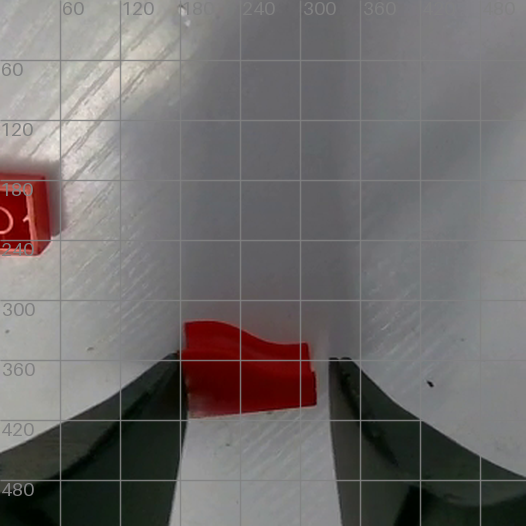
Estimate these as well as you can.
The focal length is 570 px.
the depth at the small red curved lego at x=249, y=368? 13.8 centimeters.
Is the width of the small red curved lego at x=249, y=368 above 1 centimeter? Yep.
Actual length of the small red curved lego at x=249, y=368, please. 3.2 centimeters.
